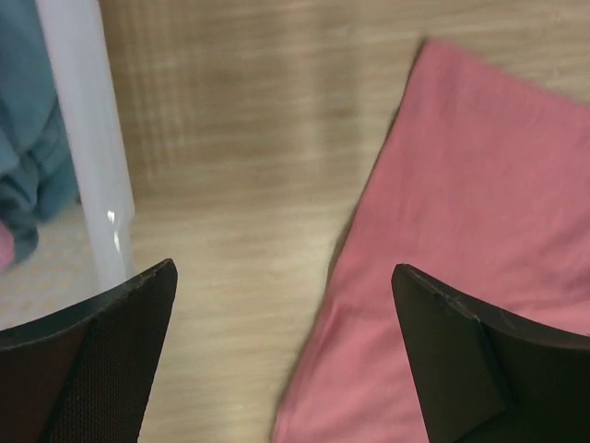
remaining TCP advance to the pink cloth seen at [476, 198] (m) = 0.083
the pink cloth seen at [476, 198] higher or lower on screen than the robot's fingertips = higher
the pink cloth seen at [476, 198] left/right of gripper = right
